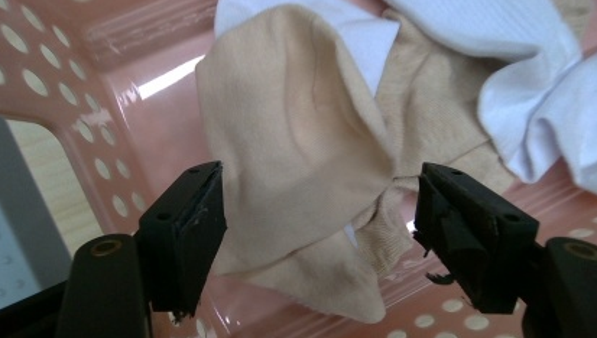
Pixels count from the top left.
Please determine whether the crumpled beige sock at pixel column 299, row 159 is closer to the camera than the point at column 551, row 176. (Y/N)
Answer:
Y
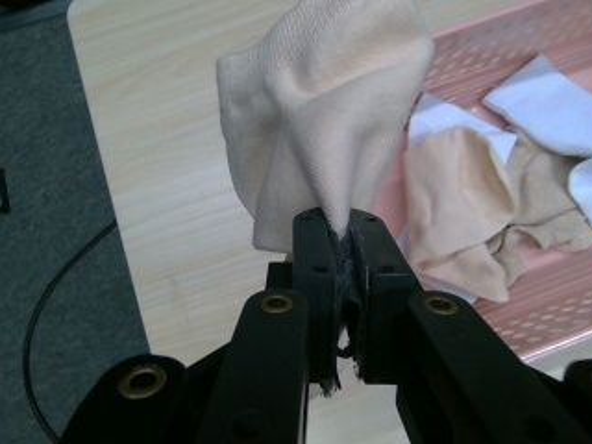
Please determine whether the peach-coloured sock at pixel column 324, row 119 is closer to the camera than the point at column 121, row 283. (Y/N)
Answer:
Y
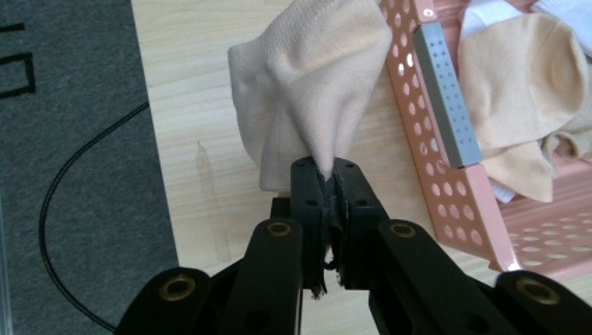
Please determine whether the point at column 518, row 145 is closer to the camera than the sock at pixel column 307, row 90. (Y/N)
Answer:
N
